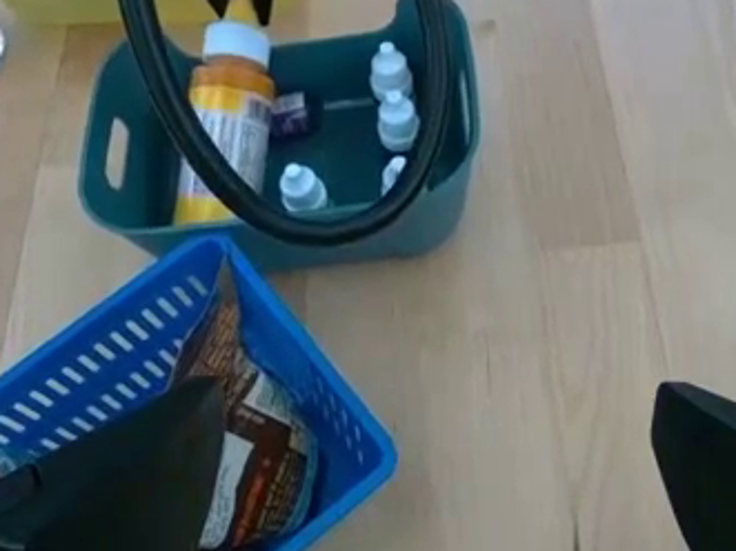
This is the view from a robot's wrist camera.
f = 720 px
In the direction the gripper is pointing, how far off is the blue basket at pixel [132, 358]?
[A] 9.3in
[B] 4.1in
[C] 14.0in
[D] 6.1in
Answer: D
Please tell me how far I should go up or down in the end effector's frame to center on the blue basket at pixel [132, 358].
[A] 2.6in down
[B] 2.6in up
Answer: A
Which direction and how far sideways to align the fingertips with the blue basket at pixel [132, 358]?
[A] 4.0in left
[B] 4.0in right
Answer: A
